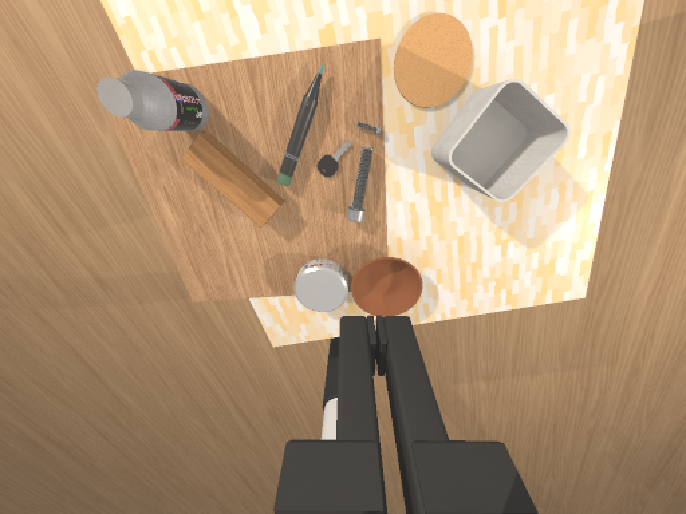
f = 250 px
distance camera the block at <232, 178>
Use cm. 32.9
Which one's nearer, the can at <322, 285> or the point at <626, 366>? can at <322, 285>
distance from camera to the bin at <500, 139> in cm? 32.0
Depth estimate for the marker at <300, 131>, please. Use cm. 31.2
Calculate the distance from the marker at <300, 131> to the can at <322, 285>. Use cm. 21.4
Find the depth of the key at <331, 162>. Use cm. 34.0
